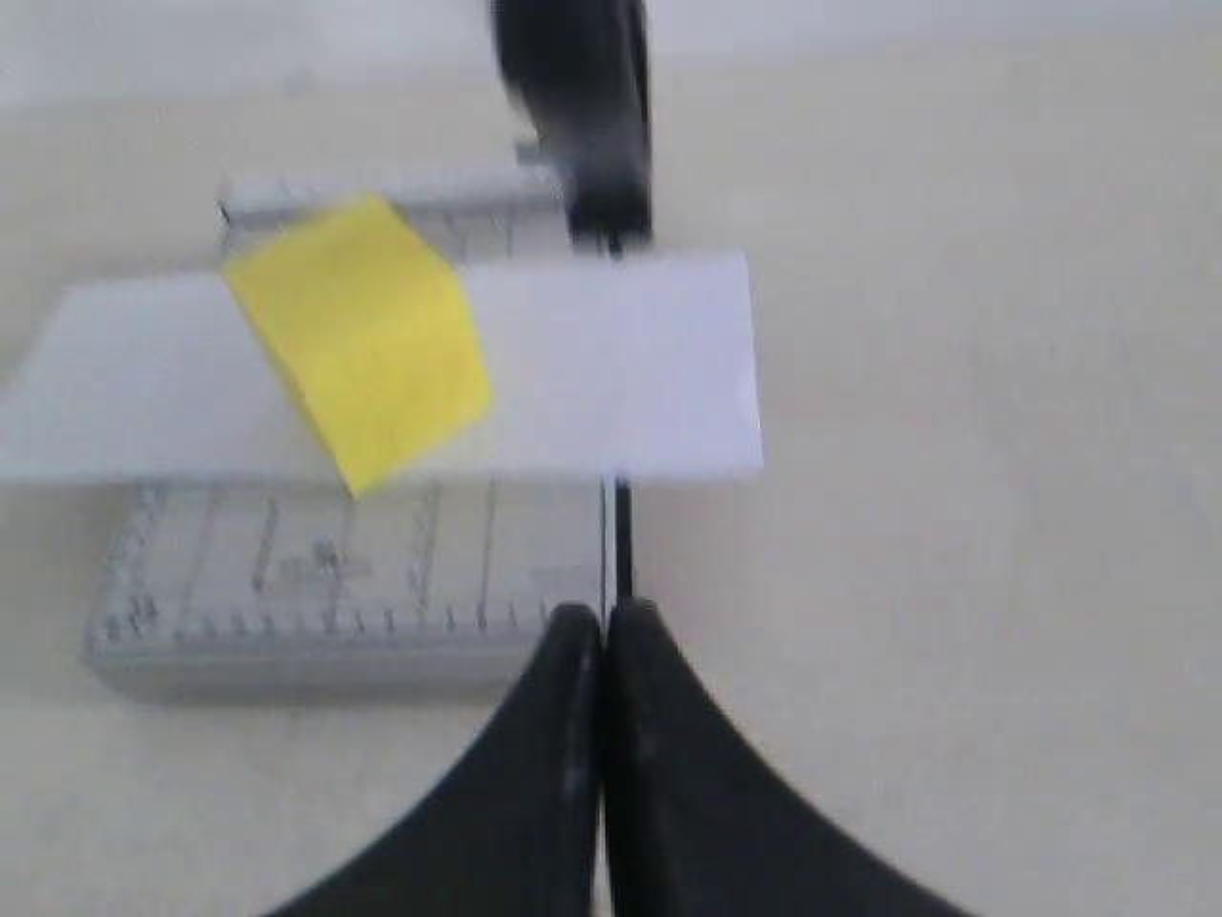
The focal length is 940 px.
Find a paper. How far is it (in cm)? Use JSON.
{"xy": [358, 314], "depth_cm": 30.6}
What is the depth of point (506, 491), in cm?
33.4
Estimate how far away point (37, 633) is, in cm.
36.3
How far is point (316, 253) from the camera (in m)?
0.325
